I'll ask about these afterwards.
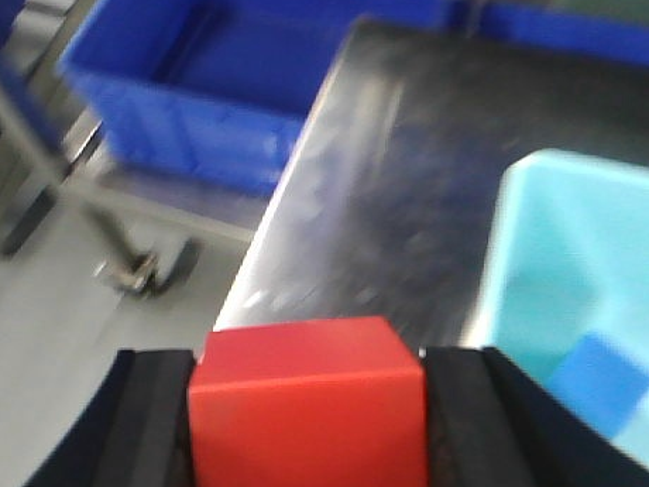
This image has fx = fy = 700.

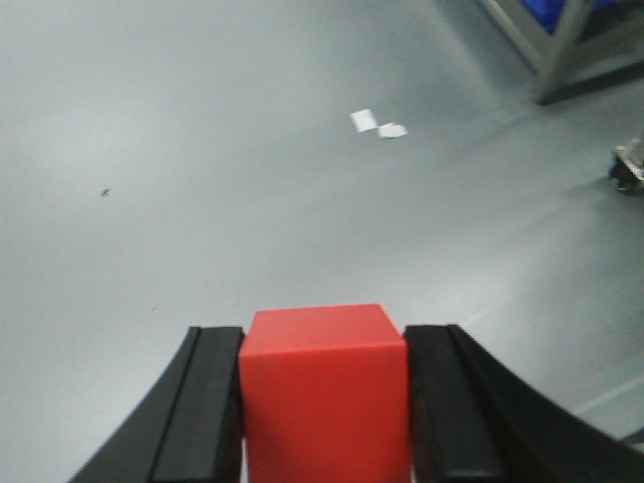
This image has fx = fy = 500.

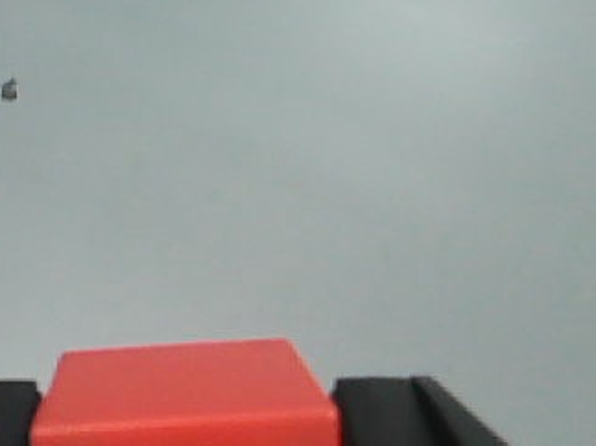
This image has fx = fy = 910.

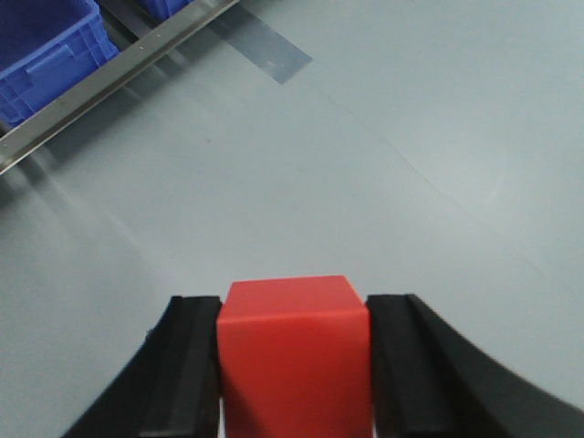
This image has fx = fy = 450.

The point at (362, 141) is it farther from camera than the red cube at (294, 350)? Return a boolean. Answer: True
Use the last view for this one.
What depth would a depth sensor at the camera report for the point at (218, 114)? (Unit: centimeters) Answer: 130.8
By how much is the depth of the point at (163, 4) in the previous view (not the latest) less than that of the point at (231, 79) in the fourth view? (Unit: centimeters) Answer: 36.4
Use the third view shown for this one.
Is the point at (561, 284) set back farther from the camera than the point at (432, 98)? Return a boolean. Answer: True
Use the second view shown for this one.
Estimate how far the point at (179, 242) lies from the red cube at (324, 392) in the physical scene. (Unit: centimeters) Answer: 119.3
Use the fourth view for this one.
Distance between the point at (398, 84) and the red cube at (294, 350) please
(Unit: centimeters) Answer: 138.7
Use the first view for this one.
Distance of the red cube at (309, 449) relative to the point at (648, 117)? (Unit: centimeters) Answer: 43.5
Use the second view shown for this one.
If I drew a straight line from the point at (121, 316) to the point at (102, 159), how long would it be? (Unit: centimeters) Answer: 49.2
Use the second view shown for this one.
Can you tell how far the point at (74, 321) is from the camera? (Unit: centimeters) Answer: 116.6
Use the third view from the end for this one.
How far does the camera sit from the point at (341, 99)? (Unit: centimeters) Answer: 143.6
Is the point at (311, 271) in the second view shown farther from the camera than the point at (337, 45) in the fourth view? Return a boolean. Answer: False
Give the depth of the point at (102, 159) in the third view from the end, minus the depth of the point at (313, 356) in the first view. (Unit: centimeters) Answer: 130.2
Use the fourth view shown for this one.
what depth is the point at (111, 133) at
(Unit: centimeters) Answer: 134.9
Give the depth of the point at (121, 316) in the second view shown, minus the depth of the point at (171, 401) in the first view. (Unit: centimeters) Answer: 106.4
